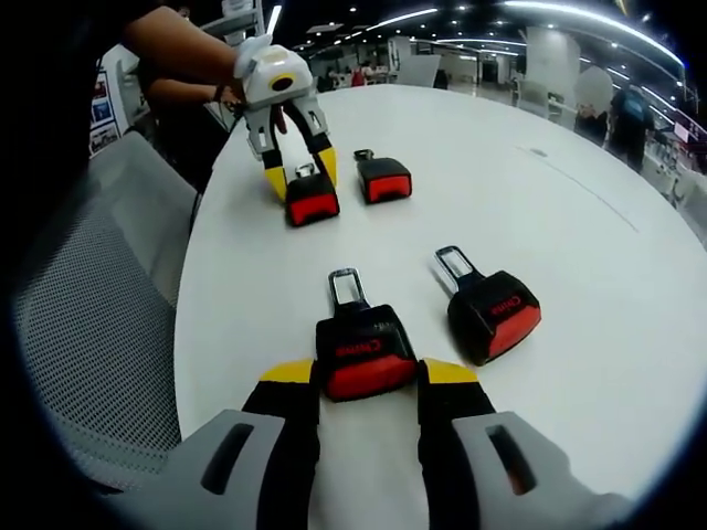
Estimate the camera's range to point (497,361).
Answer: 117 millimetres
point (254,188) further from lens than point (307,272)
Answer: yes
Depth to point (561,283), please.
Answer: 142 millimetres
